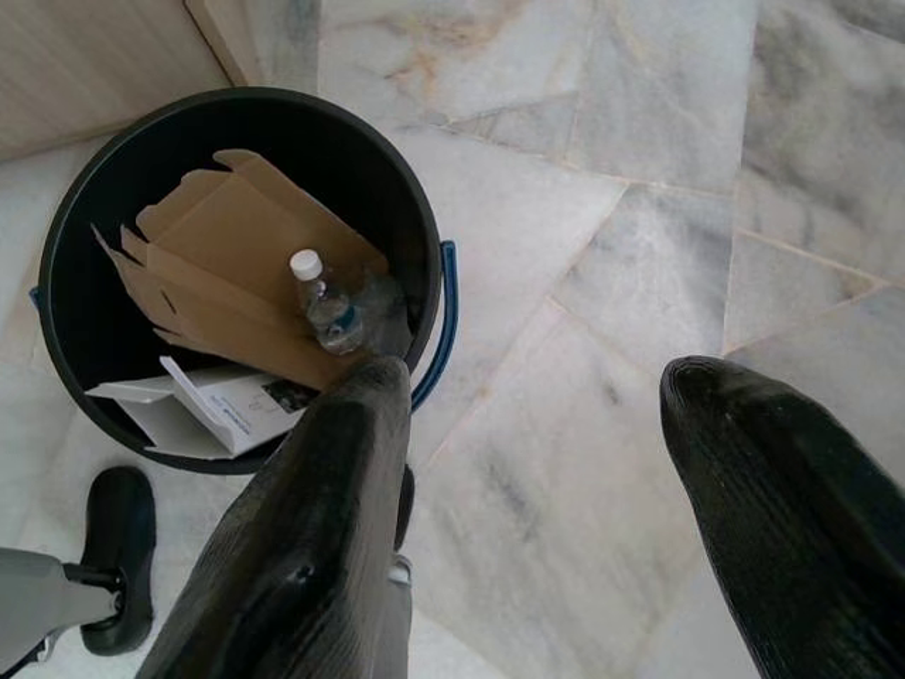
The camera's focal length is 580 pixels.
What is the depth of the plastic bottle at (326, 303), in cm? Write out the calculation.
True span ≈ 11.3 cm
Edge pixels: (300, 252), (351, 350)
Span in the image = √((351 - 300)² + (350 - 252)²) = 110 px
Depth = focal length · true span / span in the image = 580 · 11.3 / 110 = 59.6 cm
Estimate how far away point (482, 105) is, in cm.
76.2
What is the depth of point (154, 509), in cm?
67.1
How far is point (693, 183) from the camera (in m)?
0.770
